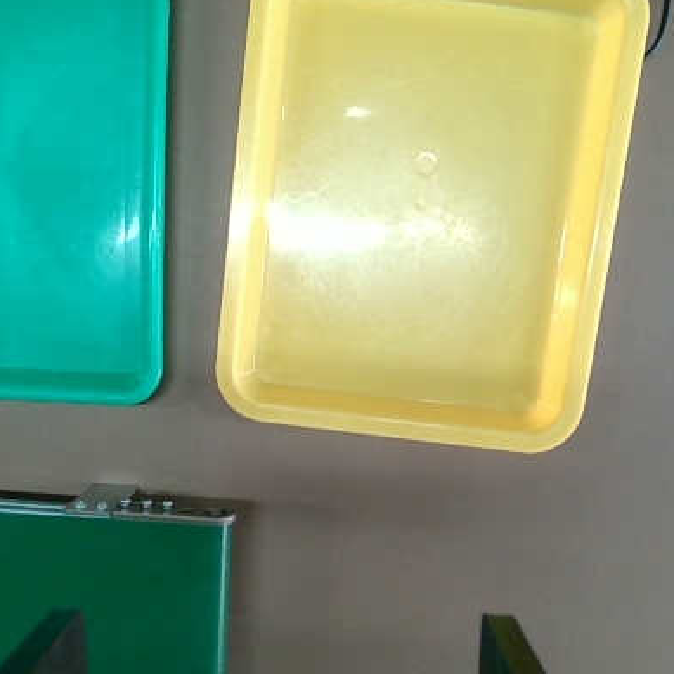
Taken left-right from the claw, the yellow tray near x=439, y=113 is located 89 millimeters to the right.
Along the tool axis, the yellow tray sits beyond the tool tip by 339 millimeters.
